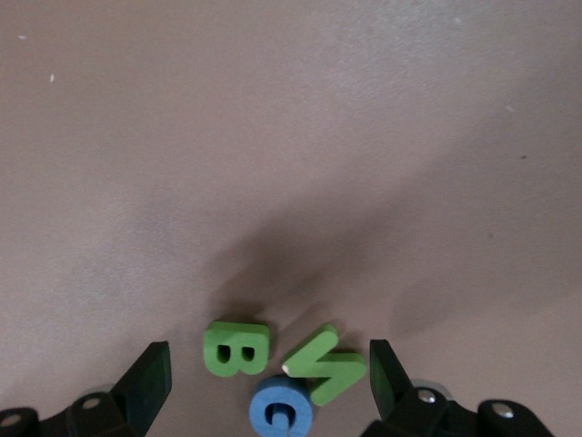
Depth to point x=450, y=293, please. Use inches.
6.4in from the camera.
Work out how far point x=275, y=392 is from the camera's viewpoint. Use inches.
6.7in, roughly.
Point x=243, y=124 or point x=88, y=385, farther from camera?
Point x=88, y=385, it's more distant.
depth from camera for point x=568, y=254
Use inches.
Close to 6.2in.
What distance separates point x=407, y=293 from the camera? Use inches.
Around 6.5in.
